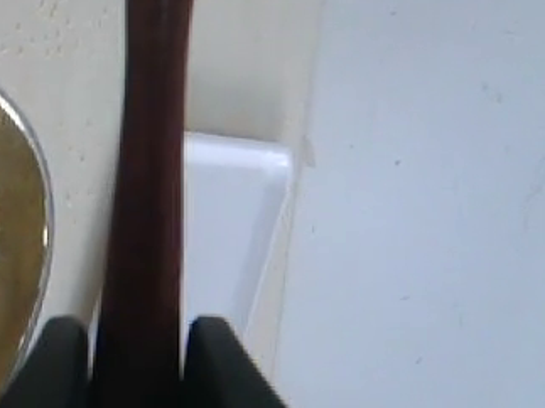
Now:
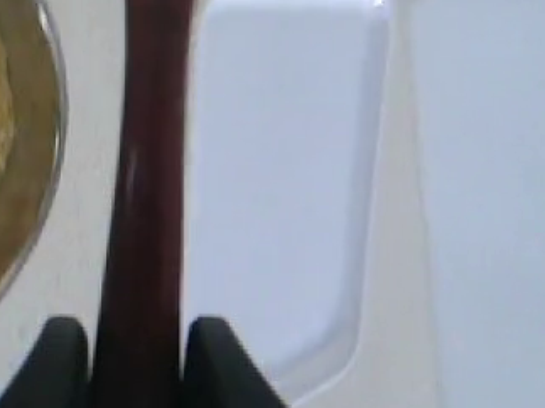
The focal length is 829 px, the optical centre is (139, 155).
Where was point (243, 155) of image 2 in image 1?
hidden
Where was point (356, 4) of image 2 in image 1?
[265, 166]
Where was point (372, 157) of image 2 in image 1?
[251, 308]
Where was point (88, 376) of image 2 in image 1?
on the gripper
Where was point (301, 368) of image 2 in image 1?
out of view
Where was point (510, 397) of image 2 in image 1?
out of view
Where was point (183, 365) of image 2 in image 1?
on the gripper
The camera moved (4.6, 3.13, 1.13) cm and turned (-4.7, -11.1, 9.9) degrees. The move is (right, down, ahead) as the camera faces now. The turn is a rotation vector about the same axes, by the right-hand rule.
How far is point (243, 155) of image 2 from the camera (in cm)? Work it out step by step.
In image 1: hidden, so can't triangulate
Estimated depth ~ 41.1 cm
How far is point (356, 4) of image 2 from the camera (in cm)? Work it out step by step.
In image 1: (265, 166)
Lens distortion: small
Corrected for the turn = (265, 166) rotated by (4.7, 11.1, -9.9) degrees = (430, 59)
Parallax in x = 430 - 356 = 74 px
Pixels from centre = 430 - 139 = 291 px
Depth = (focal length * move right - pixels from centre * move ahead) / parallax = (829 * 4.6 - 291 * 1.13) / 74 = (3813.4 - 328.83) / 74 = 3484.57 / 74 = 47.1 cm
